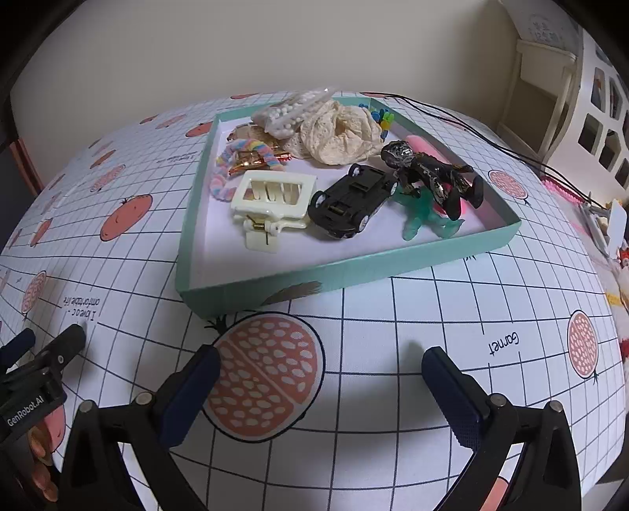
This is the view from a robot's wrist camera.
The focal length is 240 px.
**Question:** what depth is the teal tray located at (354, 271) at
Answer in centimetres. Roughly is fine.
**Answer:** 12

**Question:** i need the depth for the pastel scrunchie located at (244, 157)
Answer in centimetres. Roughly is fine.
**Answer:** 19

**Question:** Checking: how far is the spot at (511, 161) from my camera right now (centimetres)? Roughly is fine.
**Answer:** 27

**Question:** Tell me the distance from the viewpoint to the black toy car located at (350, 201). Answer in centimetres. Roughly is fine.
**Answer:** 14

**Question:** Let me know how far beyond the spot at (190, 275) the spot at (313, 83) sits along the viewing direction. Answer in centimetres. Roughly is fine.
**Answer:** 30

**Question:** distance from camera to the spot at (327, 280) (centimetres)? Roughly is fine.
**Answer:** 12

